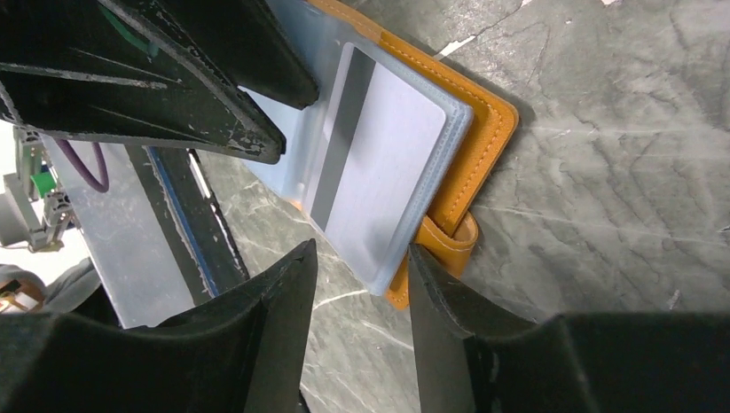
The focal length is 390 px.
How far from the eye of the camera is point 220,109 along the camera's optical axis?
0.413ft

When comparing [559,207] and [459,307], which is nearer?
[459,307]

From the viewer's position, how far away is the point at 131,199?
40.4cm

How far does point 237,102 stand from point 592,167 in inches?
4.33

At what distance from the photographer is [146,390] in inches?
1.76

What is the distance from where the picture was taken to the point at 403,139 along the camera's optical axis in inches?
5.25

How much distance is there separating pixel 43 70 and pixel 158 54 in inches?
1.24

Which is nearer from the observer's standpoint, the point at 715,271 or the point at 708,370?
the point at 708,370

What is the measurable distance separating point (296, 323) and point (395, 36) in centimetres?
10.0

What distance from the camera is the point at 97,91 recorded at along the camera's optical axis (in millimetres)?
129

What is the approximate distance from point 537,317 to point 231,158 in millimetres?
198

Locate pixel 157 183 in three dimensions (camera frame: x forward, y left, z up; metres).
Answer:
(0.332, 0.178, 0.020)

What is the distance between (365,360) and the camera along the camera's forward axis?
0.217 m

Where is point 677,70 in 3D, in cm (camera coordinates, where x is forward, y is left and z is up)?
(9.0, -7.6, 3.3)

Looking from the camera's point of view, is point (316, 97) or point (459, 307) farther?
point (316, 97)

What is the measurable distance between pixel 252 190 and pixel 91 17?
0.139 m

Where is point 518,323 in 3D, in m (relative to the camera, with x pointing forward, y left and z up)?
(0.072, -0.029, -0.022)

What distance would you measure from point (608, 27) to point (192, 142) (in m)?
0.132

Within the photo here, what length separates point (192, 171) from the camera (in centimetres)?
28.9

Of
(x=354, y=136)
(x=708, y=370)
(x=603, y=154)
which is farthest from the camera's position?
(x=354, y=136)

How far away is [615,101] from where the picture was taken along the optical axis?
3.95 inches

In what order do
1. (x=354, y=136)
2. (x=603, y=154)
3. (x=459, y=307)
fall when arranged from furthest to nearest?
(x=354, y=136) > (x=603, y=154) > (x=459, y=307)

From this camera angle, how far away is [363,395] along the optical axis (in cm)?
23.1
